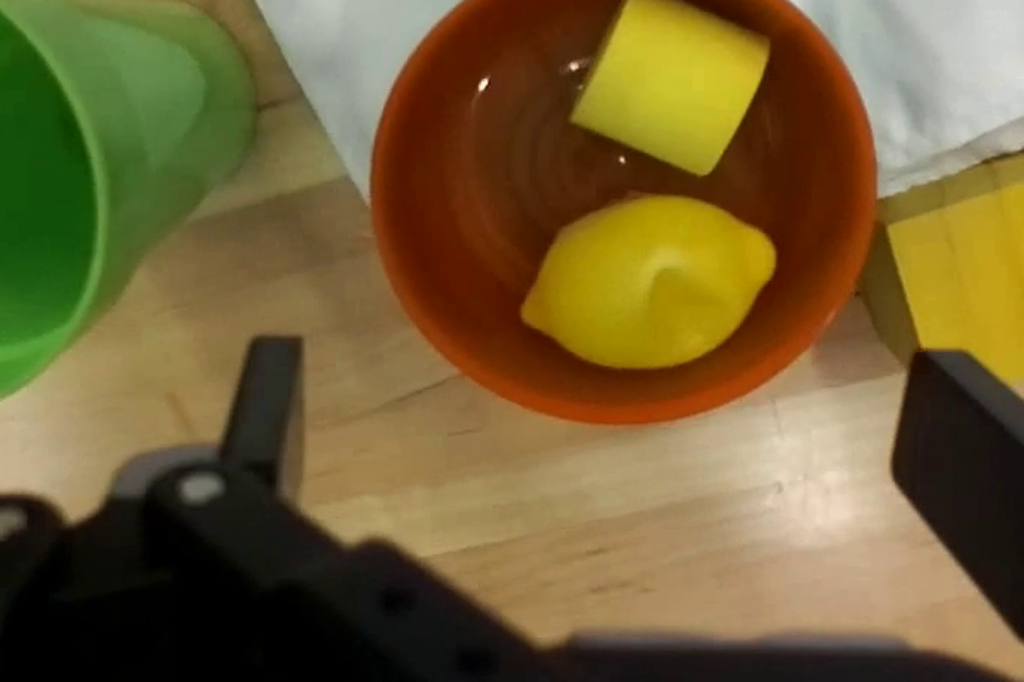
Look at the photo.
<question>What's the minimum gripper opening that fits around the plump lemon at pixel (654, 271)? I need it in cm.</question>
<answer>~5.0 centimeters</answer>
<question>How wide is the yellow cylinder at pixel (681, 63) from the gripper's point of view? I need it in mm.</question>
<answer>~36 millimeters</answer>
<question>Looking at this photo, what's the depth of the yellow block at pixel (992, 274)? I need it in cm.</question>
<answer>~27.2 centimeters</answer>
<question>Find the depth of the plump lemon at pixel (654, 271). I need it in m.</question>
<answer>~0.261 meters</answer>
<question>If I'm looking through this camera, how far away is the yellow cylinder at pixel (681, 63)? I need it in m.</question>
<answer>~0.251 meters</answer>
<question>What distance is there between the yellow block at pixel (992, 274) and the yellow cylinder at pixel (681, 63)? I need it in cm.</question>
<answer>~9.8 centimeters</answer>
